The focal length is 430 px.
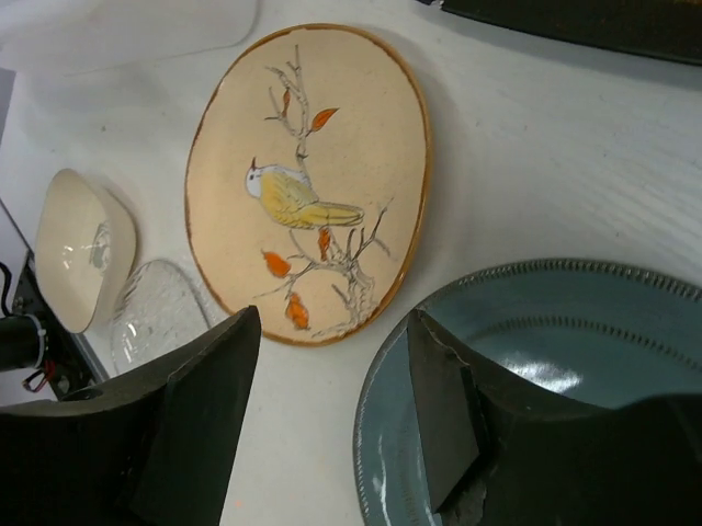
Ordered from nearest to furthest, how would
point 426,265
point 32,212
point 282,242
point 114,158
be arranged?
point 426,265 < point 282,242 < point 114,158 < point 32,212

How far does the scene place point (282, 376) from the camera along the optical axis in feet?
1.010

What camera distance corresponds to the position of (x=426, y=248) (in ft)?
0.800

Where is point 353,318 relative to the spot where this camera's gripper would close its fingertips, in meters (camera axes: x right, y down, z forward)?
(0.008, 0.012, 0.102)

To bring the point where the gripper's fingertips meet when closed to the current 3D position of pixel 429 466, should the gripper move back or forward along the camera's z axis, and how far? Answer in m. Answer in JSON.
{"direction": "back", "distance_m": 0.039}

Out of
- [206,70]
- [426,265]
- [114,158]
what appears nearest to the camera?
[426,265]

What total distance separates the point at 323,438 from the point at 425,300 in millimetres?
130

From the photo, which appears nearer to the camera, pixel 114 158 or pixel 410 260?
pixel 410 260

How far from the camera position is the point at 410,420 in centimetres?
23.8

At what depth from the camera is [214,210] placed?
1.062ft

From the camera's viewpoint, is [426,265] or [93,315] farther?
[93,315]

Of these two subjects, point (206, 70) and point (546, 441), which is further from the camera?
point (206, 70)

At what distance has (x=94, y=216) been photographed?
0.449m

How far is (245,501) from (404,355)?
7.89 inches

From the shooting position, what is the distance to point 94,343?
0.459 m

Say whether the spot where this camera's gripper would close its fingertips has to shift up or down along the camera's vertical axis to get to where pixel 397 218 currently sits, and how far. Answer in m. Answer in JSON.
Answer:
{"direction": "up", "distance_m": 0.045}

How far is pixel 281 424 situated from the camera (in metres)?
0.309

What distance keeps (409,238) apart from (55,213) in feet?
1.324

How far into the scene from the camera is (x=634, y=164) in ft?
0.614

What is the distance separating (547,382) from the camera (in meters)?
0.203

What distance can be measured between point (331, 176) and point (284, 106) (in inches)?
2.51

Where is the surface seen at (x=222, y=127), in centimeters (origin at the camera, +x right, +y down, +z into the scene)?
(-9.4, -10.4, 31.3)

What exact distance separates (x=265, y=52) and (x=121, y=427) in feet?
0.915

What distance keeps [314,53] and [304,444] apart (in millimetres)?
258

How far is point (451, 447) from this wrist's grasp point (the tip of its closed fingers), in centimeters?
7.2

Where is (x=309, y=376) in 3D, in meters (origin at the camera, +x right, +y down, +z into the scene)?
(-0.028, 0.073, 0.293)

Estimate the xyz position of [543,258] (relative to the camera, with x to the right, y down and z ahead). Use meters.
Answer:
(0.094, -0.006, 0.209)
